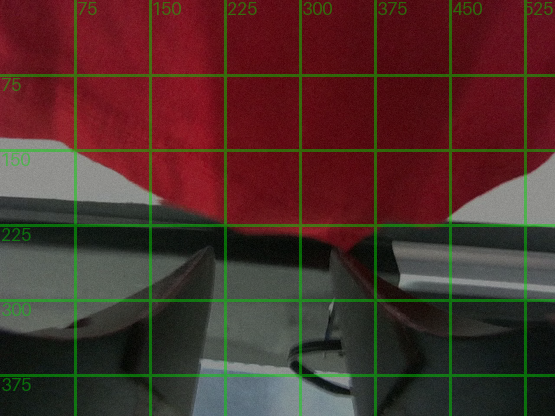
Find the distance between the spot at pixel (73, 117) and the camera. 105 millimeters.
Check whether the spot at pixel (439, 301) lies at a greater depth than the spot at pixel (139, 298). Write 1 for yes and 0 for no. 1
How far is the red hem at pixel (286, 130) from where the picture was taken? 103 millimeters.
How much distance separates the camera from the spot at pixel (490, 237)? 149 millimeters.
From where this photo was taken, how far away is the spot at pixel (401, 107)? 95 millimeters.
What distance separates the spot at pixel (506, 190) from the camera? 112 millimeters.
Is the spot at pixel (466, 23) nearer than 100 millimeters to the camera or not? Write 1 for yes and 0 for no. 1
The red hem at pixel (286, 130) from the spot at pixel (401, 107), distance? 33 millimeters.
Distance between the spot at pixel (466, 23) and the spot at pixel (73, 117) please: 112 millimeters.
